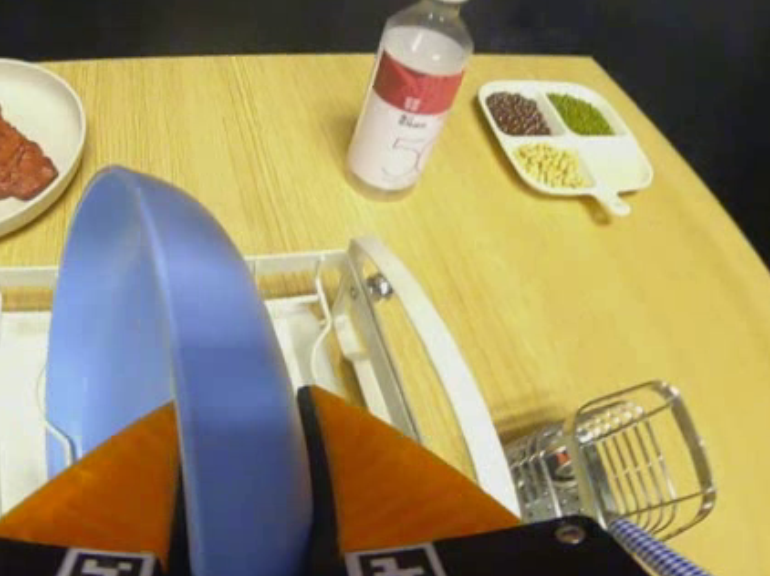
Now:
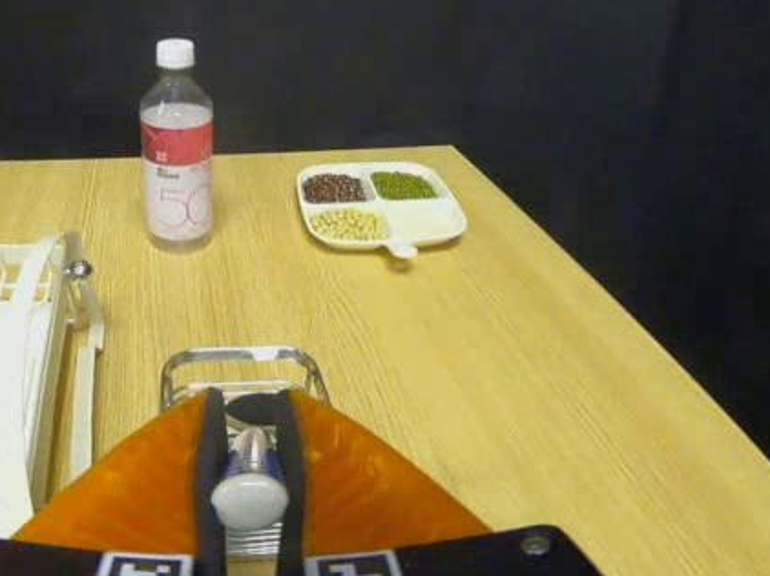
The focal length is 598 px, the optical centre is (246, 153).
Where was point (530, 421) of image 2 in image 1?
[723, 393]
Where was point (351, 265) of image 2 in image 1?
[560, 215]
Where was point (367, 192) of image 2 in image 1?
[551, 121]
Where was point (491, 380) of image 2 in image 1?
[693, 351]
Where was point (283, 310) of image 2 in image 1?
[521, 278]
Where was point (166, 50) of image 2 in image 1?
out of view
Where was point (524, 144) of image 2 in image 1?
[635, 61]
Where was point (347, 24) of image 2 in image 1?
out of view
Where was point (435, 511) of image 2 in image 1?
on the gripper
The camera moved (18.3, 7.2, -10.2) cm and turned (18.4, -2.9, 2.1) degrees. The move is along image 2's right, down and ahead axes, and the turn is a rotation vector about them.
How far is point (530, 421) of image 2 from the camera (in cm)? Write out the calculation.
In image 1: (723, 393)
Lens distortion: too large to triangulate
Estimated depth: about 29.4 cm
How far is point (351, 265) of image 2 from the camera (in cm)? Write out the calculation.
In image 1: (560, 215)
Lens distortion: too large to triangulate
Estimated depth: about 46.6 cm
